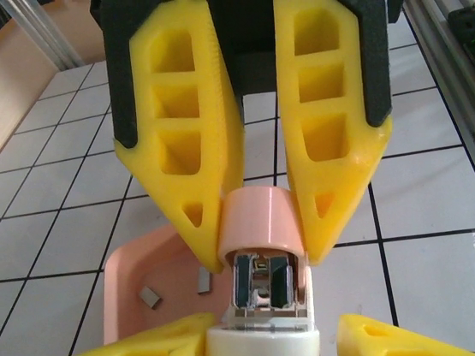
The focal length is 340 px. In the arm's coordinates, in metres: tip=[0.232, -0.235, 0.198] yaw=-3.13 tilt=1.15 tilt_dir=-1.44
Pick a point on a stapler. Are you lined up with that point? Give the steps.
Stapler: pixel (264, 282)
Spot straight below the gripper: (277, 330)
Gap right in the picture ≈ 0.003 m
Gap up in the picture ≈ 0.003 m
Picture right, in the arm's axes = (cos(yaw), sin(yaw)) = (cos(-3.13), sin(-3.13)) = (-1.000, -0.012)
Picture up, in the arm's axes = (-sin(yaw), cos(yaw)) = (0.012, -1.000)
Move = gap right · picture right + gap up · picture up = 0.003 · (-1.000, -0.012) + 0.003 · (0.012, -1.000) = (-0.003, -0.003) m
Target = tip + move = (0.232, -0.235) + (-0.003, -0.003) = (0.229, -0.238) m
Length of the move = √((-0.003)² + (-0.003)²) = 0.004 m
Lined up (within 0.02 m)? 0.004 < 0.02, so yes
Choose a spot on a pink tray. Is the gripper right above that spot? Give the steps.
Pink tray: pixel (137, 274)
Spot straight below the gripper: (277, 330)
Gap right in the picture ≈ -0.194 m
Gap up in the picture ≈ 0.128 m
Picture right, in the arm's axes = (cos(yaw), sin(yaw)) = (cos(-3.13), sin(-3.13)) = (-1.000, -0.012)
Picture up, in the arm's axes = (-sin(yaw), cos(yaw)) = (0.012, -1.000)
Move = gap right · picture right + gap up · picture up = -0.194 · (-1.000, -0.012) + 0.128 · (0.012, -1.000) = (0.196, -0.126) m
Target = tip + move = (0.232, -0.235) + (0.196, -0.126) = (0.428, -0.361) m
Length of the move = √(0.196² + (-0.126)²) = 0.233 m
Lined up (within 0.02 m)? 0.233 ≥ 0.02, so no
